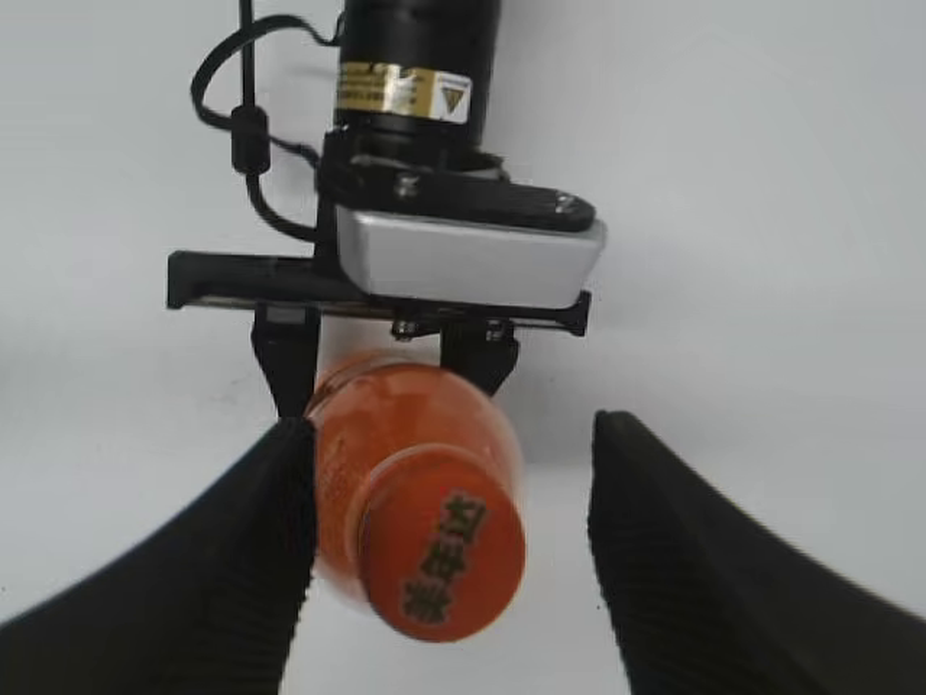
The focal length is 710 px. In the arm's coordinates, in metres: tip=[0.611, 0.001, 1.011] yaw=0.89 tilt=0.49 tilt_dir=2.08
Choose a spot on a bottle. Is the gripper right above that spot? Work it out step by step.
Bottle: pixel (452, 561)
Where the gripper would land: (424, 443)
Offset right in the picture ~ 0.005 m
Offset up in the picture ~ -0.025 m
Picture right, in the arm's axes = (cos(yaw), sin(yaw)) = (cos(0.89), sin(0.89)) = (0.629, 0.777)
Picture up, in the arm's axes = (-sin(yaw), cos(yaw)) = (-0.777, 0.629)
Move = offset right * picture right + offset up * picture up = 0.005 * (0.629, 0.777) + (-0.025) * (-0.777, 0.629) = (0.023, -0.012) m
New position = tip + move = (0.611, 0.001) + (0.023, -0.012) = (0.634, -0.011) m
Length of the move = sqrt(0.023**2 + (-0.012)**2) = 0.026 m
Lined up (within 0.02 m)? 0.026 >= 0.02, so no
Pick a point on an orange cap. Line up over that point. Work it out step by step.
Orange cap: pixel (442, 532)
Where the gripper would land: (424, 443)
Offset right in the picture ~ 0.003 m
Offset up in the picture ~ -0.018 m
Picture right, in the arm's axes = (cos(yaw), sin(yaw)) = (cos(0.89), sin(0.89)) = (0.629, 0.777)
Picture up, in the arm's axes = (-sin(yaw), cos(yaw)) = (-0.777, 0.629)
Move = offset right * picture right + offset up * picture up = 0.003 * (0.629, 0.777) + (-0.018) * (-0.777, 0.629) = (0.016, -0.009) m
New position = tip + move = (0.611, 0.001) + (0.016, -0.009) = (0.627, -0.008) m
Length of the move = sqrt(0.016**2 + (-0.009)**2) = 0.018 m
Lined up to begin with (within 0.02 m)? 0.018 < 0.02, so yes
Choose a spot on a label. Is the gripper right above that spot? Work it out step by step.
Label: pixel (381, 87)
Where the gripper would land: (424, 443)
Offset right in the picture ~ 0.005 m (measured parallel to the ground, though from here the point appears left of the landing spot)
Offset up in the picture ~ 0.125 m
Picture right, in the arm's axes = (cos(yaw), sin(yaw)) = (cos(0.89), sin(0.89)) = (0.629, 0.777)
Picture up, in the arm's axes = (-sin(yaw), cos(yaw)) = (-0.777, 0.629)
Move = offset right * picture right + offset up * picture up = 0.005 * (0.629, 0.777) + 0.125 * (-0.777, 0.629) = (-0.094, 0.083) m
New position = tip + move = (0.611, 0.001) + (-0.094, 0.083) = (0.517, 0.084) m
Length of the move = sqrt((-0.094)**2 + 0.083**2) = 0.125 m
Lined up (within 0.02 m)? 0.125 >= 0.02, so no
